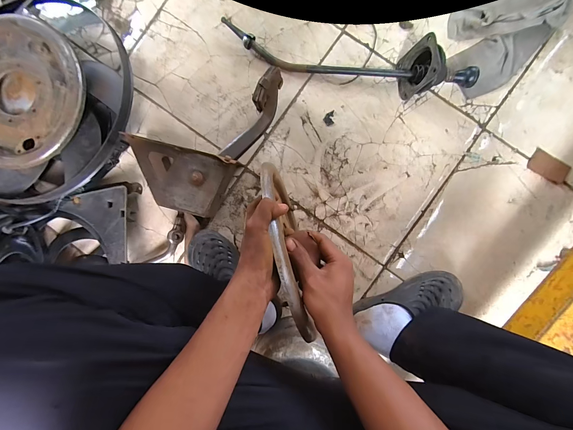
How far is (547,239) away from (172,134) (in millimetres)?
895

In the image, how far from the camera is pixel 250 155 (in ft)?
2.035

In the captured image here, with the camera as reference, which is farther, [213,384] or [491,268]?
[491,268]

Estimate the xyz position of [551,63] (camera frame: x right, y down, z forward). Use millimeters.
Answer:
(580, -332, 575)

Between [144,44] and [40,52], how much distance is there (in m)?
0.201

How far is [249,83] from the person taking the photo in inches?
24.19

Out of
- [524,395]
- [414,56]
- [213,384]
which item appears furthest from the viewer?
[414,56]

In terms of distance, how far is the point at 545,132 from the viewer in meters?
0.589

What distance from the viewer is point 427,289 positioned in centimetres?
55.2

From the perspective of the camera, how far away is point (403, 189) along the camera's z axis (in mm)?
609

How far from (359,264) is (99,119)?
644 mm

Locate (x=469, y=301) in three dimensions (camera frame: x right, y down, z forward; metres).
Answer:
(0.419, 0.198, 0.603)

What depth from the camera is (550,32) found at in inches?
22.36

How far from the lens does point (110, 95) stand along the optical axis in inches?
20.80

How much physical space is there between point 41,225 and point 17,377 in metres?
0.485

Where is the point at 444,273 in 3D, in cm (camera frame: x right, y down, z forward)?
(33.6, 12.5, 55.8)

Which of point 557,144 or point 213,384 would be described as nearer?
point 213,384

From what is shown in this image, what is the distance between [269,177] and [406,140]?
0.402 m

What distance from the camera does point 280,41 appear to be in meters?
0.608

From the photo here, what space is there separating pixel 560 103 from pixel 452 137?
23.8cm

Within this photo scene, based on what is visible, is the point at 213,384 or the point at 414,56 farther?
the point at 414,56

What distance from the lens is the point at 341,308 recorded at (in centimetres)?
31.8

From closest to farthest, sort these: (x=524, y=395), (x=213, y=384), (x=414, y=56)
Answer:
1. (x=213, y=384)
2. (x=524, y=395)
3. (x=414, y=56)
